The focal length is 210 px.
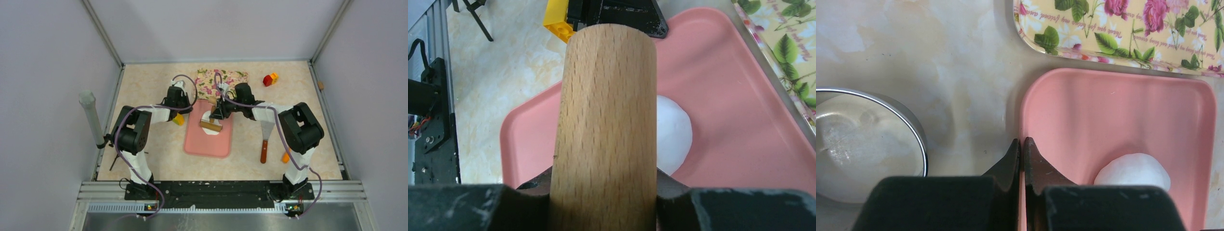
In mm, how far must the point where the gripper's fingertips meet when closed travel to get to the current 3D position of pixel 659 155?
48

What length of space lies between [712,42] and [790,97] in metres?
0.082

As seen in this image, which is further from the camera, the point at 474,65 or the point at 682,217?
the point at 474,65

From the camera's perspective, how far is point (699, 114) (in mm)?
190

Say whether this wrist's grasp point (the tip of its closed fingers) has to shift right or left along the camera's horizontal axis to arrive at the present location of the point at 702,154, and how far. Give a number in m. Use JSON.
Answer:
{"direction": "right", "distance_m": 0.083}

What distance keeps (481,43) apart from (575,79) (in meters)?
0.421

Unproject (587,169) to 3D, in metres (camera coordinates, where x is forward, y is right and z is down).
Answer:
(0.061, -0.007, 0.015)

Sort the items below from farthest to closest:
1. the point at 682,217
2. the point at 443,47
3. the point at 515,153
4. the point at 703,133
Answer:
the point at 443,47 → the point at 515,153 → the point at 703,133 → the point at 682,217

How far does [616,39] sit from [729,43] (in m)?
0.164

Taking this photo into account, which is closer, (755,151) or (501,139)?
(755,151)

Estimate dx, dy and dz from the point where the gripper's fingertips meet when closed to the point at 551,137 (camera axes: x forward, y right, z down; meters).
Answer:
(0.114, -0.073, 0.005)

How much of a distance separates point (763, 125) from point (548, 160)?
22.6 centimetres

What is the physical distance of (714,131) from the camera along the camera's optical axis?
18.1 cm

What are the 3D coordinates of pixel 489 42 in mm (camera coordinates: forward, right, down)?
(382, -227, -138)

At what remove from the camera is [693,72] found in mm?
201

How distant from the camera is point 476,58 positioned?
0.389 metres

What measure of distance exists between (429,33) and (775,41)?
68.9cm

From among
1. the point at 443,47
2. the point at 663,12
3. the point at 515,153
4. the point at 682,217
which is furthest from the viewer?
the point at 443,47

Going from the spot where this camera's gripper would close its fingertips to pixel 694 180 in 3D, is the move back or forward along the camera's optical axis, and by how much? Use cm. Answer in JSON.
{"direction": "forward", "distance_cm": 3.1}

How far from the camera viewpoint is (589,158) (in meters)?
0.063

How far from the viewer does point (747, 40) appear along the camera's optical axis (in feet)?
0.616

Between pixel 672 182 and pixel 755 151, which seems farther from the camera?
pixel 755 151

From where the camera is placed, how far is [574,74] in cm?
7.3

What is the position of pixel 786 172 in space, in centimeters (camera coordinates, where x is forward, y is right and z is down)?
(15.4, 13.0, 4.2)

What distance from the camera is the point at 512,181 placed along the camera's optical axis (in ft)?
0.896

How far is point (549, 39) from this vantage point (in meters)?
0.308

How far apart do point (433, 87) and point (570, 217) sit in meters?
0.485
